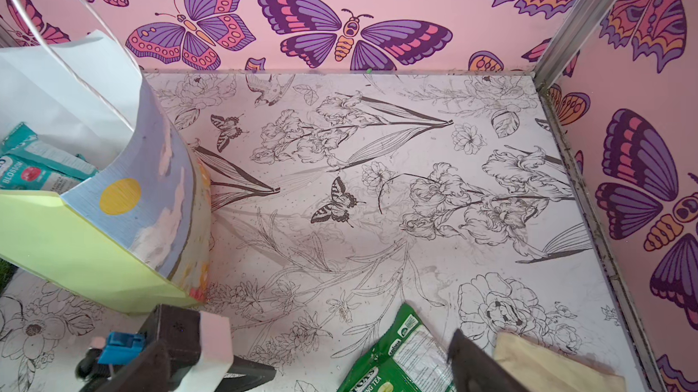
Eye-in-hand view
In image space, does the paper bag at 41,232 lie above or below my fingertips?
In the photo, the paper bag at 41,232 is above the fingertips.
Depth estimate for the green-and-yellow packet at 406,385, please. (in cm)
31.4 centimetres, roughly.
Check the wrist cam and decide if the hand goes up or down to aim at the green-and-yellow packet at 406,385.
In the picture, down.
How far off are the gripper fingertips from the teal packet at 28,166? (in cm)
My estimate: 33.5 centimetres.
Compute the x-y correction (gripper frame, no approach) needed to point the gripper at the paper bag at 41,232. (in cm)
Move the gripper 20.6 centimetres left and 3.3 centimetres down.
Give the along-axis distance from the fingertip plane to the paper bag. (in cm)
Approximately 12.0 centimetres.
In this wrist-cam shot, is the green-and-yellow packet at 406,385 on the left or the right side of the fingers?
Looks like right.
